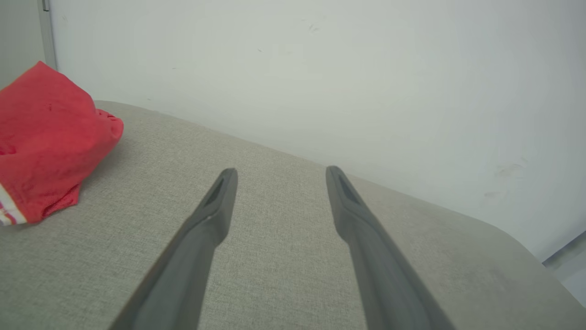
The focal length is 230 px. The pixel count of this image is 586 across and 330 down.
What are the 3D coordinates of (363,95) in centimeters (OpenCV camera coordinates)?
(19.3, -16.8, 61.2)

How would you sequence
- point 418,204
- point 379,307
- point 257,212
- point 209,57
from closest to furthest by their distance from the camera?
point 379,307 < point 257,212 < point 418,204 < point 209,57

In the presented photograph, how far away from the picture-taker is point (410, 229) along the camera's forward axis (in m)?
0.395

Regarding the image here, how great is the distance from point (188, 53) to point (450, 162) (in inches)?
32.81

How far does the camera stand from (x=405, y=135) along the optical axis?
662 mm

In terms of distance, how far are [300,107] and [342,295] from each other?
1.604 feet

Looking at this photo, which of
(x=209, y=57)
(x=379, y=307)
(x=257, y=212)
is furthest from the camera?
(x=209, y=57)

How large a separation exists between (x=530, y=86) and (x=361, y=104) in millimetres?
472

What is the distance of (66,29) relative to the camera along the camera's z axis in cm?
56.0

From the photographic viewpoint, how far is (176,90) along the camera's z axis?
0.626m

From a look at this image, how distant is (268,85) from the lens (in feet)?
1.997

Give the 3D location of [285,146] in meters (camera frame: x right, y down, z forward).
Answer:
(-0.022, -0.032, 0.688)

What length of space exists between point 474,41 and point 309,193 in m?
0.574

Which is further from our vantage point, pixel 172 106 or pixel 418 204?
pixel 172 106

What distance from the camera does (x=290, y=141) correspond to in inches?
26.90

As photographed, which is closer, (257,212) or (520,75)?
(257,212)

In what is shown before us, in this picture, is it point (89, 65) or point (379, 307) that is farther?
point (89, 65)

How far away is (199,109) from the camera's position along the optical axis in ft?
2.129

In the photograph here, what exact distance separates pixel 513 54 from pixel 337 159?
21.08 inches

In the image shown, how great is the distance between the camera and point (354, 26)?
538 mm

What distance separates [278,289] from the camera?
228mm

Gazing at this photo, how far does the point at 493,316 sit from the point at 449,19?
1.995ft

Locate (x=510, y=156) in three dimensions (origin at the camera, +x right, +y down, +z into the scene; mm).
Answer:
(690, 0, 682)
